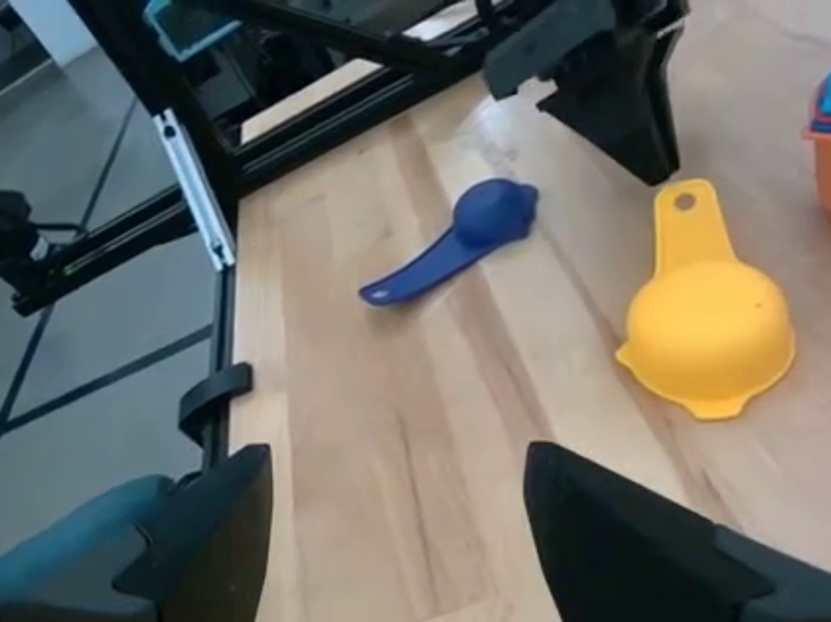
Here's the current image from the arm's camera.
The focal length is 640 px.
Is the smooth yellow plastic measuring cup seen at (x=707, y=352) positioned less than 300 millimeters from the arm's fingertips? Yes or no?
Yes.

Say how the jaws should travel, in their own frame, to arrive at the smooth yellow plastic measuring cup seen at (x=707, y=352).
Right 132 millimeters; down 27 millimeters; forward 132 millimeters.

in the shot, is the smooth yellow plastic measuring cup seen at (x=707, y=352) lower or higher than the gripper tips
Higher.

